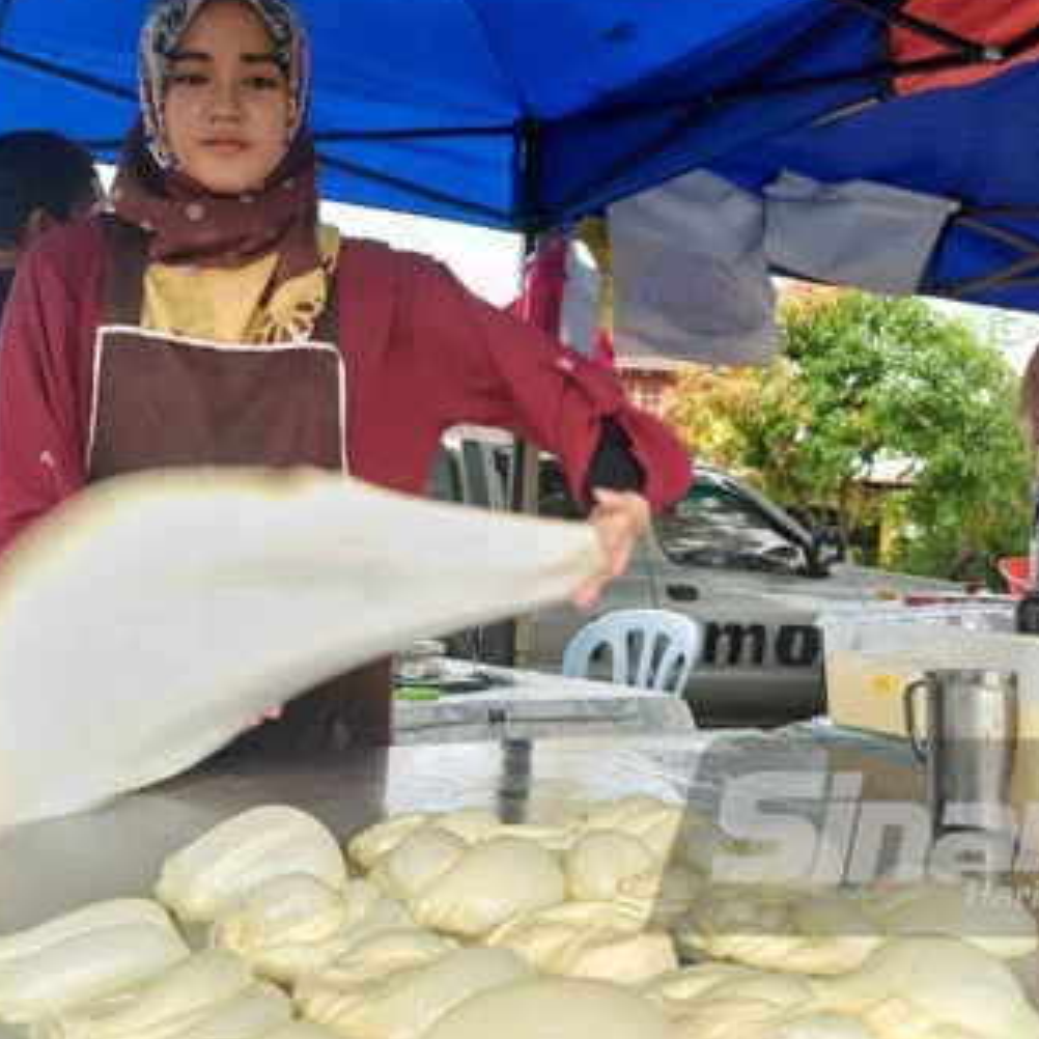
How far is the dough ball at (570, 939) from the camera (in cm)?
121.1
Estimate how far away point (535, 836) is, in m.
1.580
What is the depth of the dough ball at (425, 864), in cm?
141.0
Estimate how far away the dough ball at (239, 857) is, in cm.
139.3
